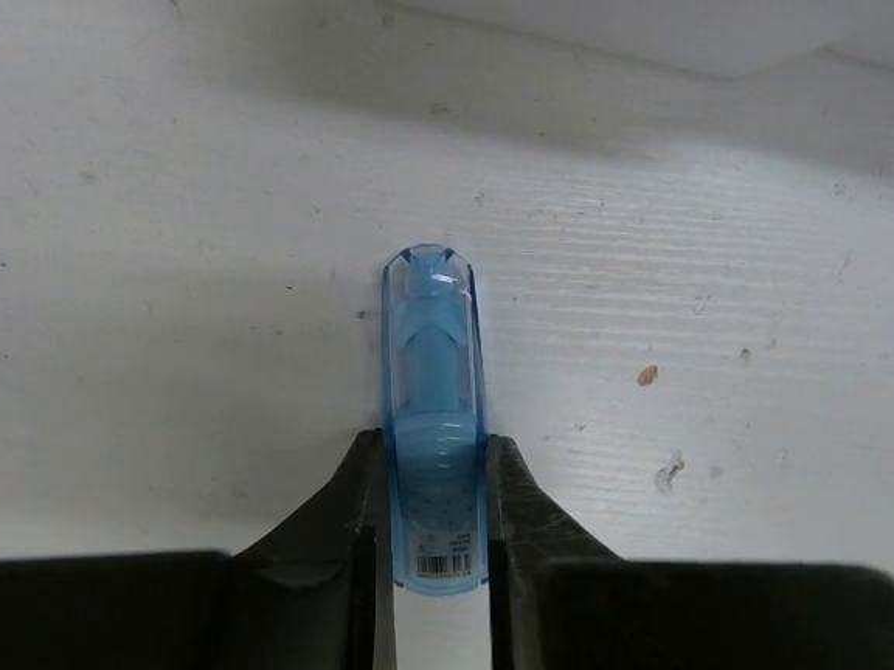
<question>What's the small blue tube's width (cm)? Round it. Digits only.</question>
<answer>2</answer>
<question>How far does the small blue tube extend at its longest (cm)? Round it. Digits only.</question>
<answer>8</answer>
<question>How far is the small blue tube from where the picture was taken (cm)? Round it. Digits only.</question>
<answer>13</answer>
